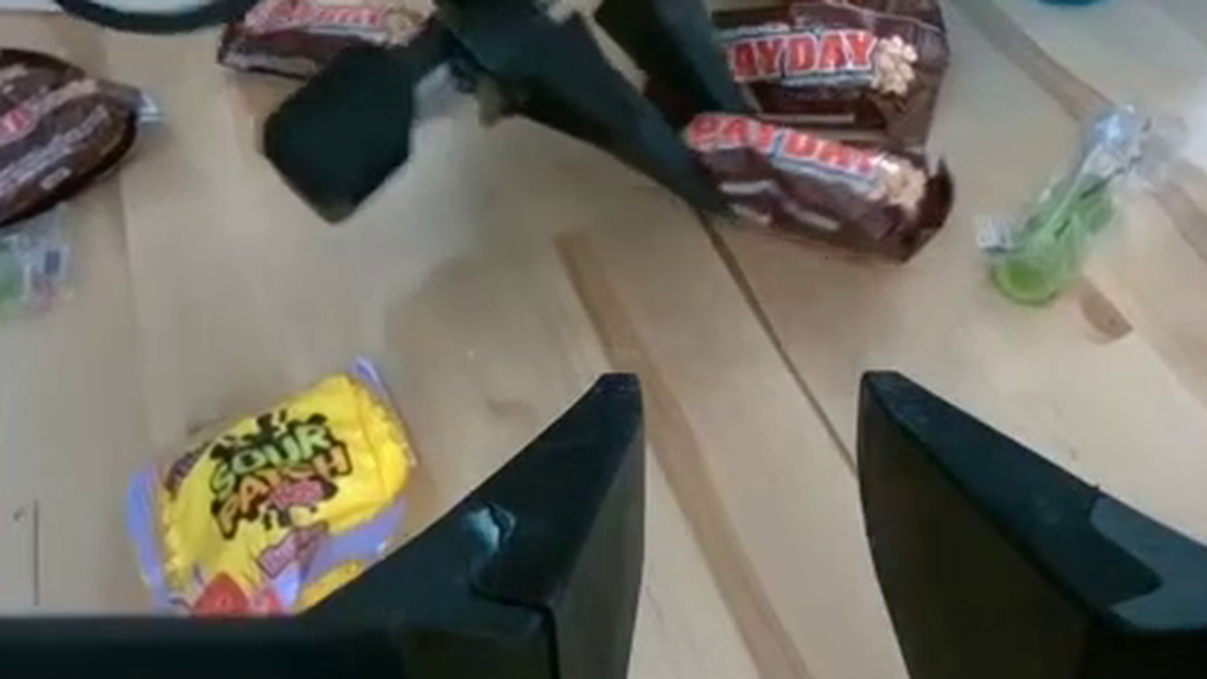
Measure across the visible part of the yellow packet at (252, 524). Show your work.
Actual size ≈ 7.3 cm
Edge pixels: (146, 579), (405, 447)
Size in the image = √((405 - 146)² + (579 - 447)²) = 291 px
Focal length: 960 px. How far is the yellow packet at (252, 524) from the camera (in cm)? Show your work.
Depth = focal length · actual size / size in the image = 960 · 7.3 / 291 = 24.1 cm
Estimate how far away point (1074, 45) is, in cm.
31.9
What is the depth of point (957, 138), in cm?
30.3
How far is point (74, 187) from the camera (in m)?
0.33
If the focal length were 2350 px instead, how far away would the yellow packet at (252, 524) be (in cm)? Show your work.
Depth = focal length · actual size / size in the image = 2350 · 7.3 / 291 = 59.0 cm
